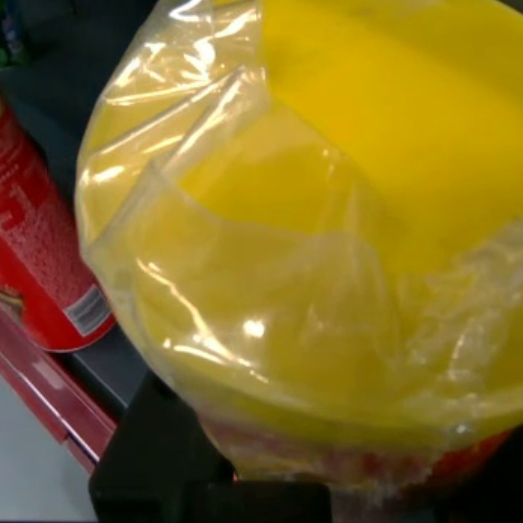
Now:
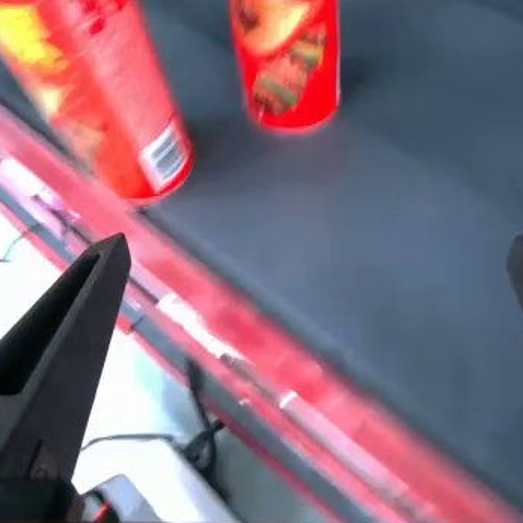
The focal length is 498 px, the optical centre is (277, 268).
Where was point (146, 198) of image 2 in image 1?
[66, 349]
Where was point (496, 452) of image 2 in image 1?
out of view
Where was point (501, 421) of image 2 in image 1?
out of view
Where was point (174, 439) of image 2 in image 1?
out of view
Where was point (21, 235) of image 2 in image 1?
out of view
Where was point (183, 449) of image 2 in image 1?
out of view
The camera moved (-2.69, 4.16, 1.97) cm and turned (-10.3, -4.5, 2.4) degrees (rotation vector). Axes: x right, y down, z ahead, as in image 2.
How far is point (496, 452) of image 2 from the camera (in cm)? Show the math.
Same point in image 1: out of view, so can't triangulate
Depth by eye ≈ 22.2 cm
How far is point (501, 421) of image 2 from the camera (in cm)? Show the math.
Same point in image 1: out of view, so can't triangulate
Depth by eye ≈ 22.8 cm
